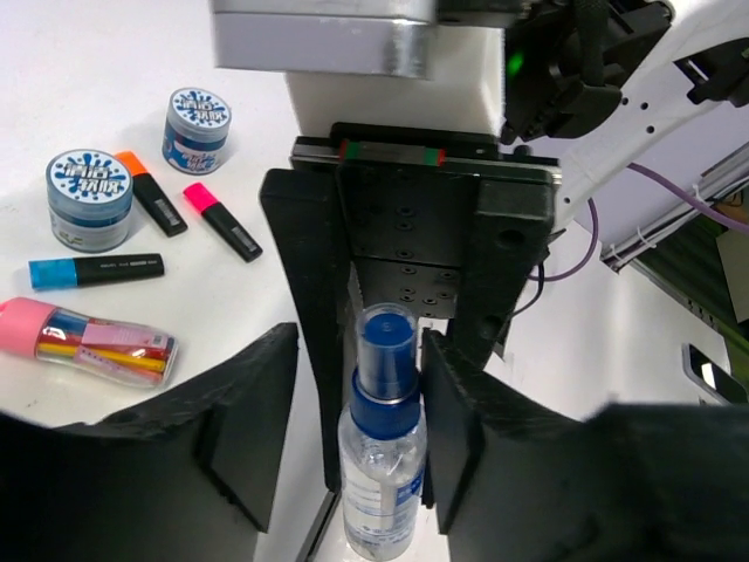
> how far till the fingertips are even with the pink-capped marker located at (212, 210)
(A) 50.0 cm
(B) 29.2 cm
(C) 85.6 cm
(B)
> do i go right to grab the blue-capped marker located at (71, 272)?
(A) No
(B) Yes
(A)
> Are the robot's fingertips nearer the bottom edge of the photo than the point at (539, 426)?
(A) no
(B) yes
(A)
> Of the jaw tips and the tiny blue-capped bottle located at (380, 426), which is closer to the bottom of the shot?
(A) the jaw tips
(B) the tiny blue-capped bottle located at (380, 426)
(B)
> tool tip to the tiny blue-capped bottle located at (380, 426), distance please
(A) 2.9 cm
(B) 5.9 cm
(A)
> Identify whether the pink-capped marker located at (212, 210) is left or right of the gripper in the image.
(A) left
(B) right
(A)
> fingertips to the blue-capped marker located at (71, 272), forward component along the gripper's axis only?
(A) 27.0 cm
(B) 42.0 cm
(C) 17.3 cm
(C)
